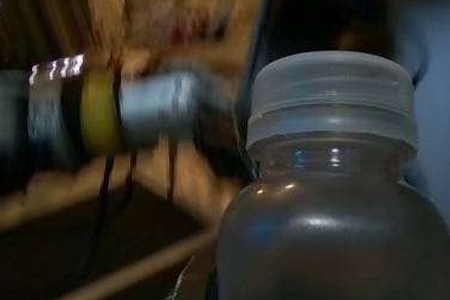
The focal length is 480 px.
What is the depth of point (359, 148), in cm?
7.6
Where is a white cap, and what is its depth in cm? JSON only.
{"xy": [322, 91], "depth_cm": 7.7}
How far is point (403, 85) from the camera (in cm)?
8.3
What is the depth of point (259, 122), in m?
0.083
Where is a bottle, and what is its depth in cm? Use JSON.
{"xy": [338, 267], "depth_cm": 7.0}
